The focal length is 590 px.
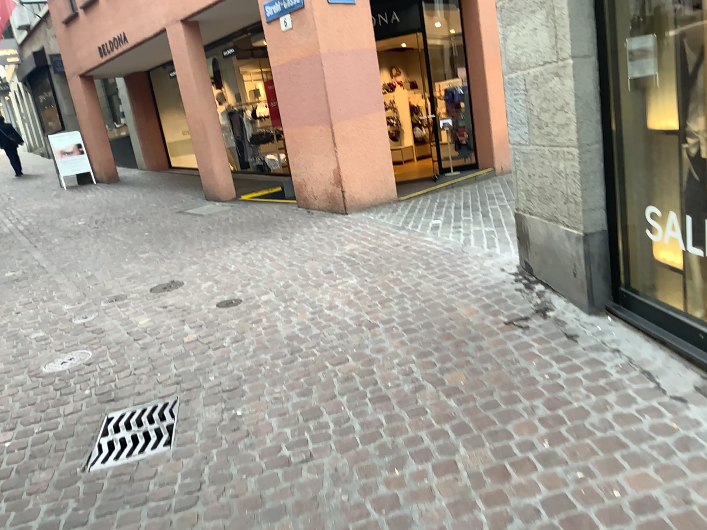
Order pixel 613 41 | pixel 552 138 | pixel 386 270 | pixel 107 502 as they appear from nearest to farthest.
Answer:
1. pixel 107 502
2. pixel 613 41
3. pixel 552 138
4. pixel 386 270

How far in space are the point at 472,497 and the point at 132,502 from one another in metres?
1.30

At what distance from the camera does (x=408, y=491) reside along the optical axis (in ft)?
6.88

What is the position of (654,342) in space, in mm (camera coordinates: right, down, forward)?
(1462, 367, 2791)

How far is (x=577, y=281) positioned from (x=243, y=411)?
195 cm

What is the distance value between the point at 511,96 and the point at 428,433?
2293mm

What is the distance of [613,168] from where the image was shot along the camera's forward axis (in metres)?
3.07

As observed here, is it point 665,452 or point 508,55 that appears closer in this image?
point 665,452

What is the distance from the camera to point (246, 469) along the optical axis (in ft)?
7.82

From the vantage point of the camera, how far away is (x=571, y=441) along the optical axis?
7.23ft

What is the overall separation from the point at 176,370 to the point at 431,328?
1506 mm

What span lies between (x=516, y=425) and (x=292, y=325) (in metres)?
1.79

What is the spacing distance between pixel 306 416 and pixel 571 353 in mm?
1319

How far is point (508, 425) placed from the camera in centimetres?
237

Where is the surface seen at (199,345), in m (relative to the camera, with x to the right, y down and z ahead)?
(-0.95, 0.51, 3.74)

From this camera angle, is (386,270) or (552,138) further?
(386,270)

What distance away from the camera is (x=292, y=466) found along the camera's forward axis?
2352 millimetres

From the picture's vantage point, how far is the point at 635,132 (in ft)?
9.28

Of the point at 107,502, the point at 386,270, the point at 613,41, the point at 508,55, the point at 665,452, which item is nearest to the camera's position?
the point at 665,452

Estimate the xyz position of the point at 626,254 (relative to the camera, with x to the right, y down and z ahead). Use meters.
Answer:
(1.51, -0.06, 3.16)

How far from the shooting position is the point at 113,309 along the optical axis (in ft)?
15.4

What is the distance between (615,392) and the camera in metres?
2.47
